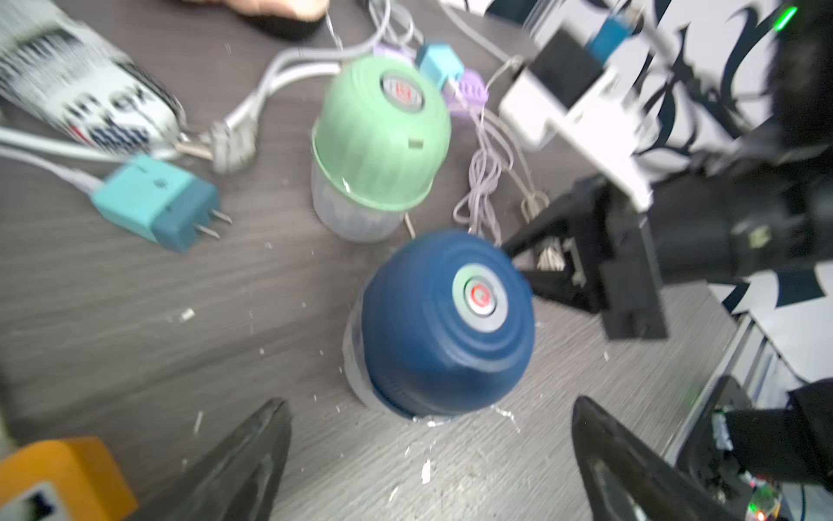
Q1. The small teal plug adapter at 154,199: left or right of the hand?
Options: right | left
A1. left

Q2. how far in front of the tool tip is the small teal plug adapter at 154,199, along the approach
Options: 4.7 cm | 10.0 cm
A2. 10.0 cm

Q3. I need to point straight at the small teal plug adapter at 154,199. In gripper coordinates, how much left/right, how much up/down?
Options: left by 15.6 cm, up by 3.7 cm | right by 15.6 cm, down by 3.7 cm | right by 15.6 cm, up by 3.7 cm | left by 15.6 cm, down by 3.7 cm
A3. left by 15.6 cm, up by 3.7 cm

